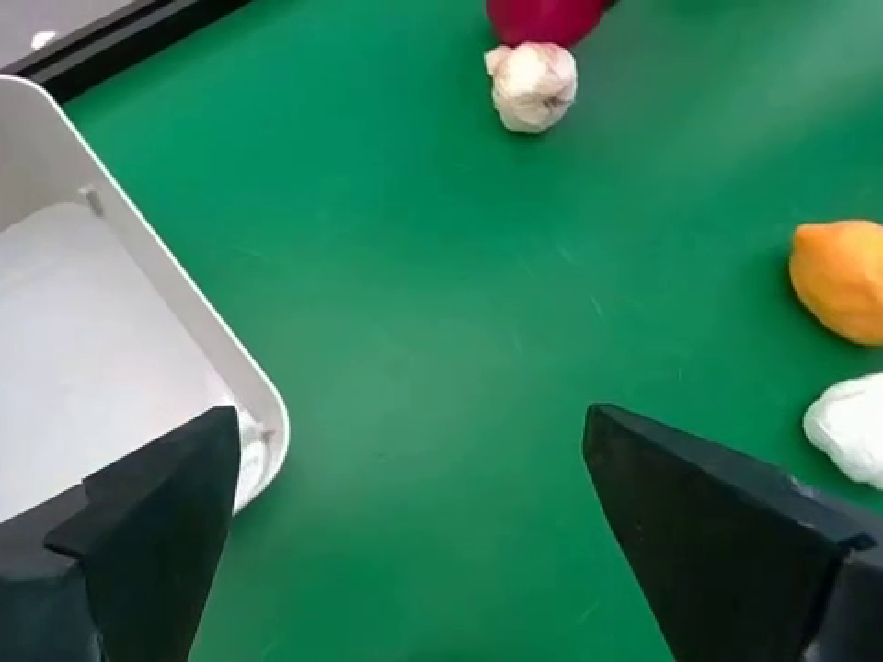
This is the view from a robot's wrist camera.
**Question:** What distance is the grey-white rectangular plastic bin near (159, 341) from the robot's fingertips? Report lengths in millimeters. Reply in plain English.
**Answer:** My estimate: 206 mm.

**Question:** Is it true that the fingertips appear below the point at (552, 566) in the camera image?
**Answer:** No.

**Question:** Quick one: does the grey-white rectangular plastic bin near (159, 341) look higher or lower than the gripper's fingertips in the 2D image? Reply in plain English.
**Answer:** The grey-white rectangular plastic bin near (159, 341) is higher in the 2D image.

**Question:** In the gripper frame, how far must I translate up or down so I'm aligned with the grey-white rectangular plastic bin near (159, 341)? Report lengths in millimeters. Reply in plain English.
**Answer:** It's 44 mm down.

